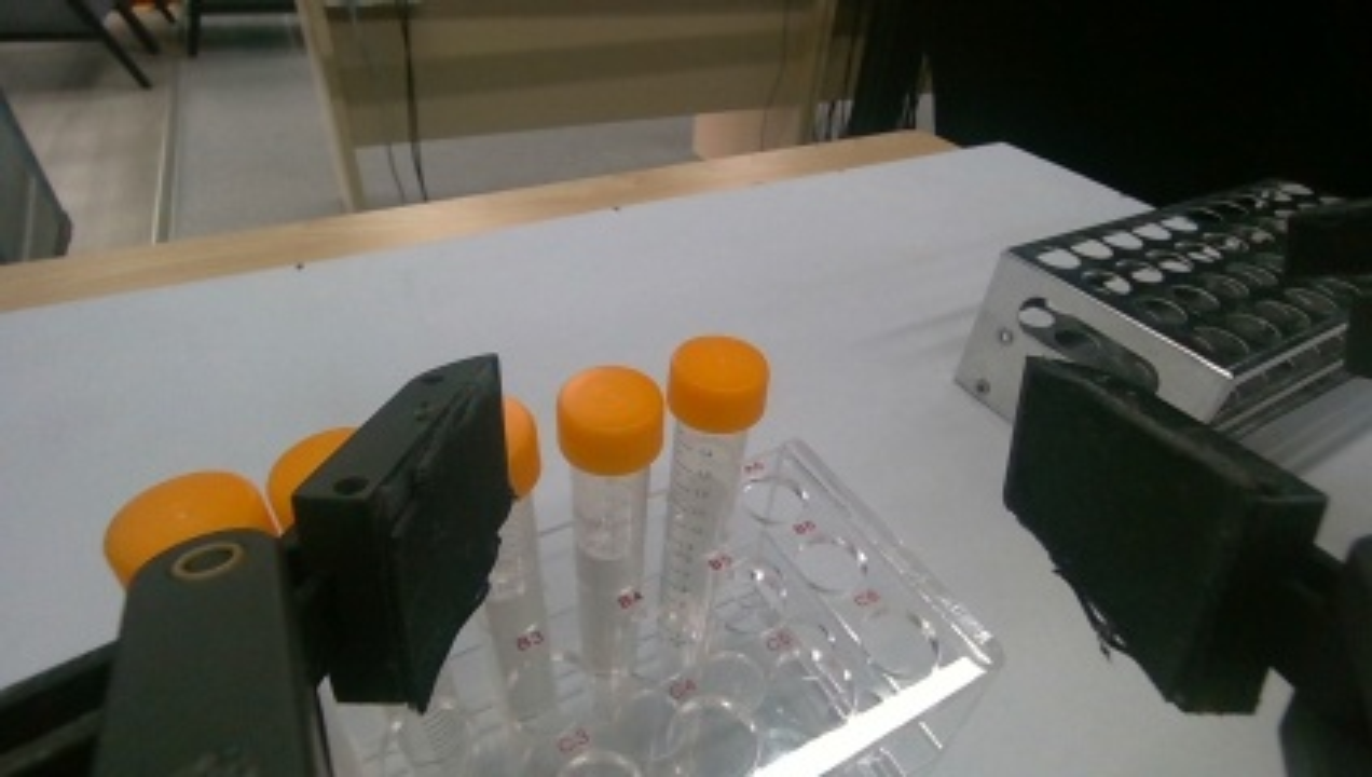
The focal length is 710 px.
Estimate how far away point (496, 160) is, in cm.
223.6
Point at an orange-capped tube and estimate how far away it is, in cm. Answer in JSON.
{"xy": [202, 503], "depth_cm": 10.7}
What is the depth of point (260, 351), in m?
0.334
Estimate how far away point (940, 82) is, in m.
1.499
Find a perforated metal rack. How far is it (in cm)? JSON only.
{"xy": [1150, 299], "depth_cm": 28.1}
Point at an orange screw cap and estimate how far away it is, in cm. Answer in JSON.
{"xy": [613, 396], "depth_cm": 13.5}
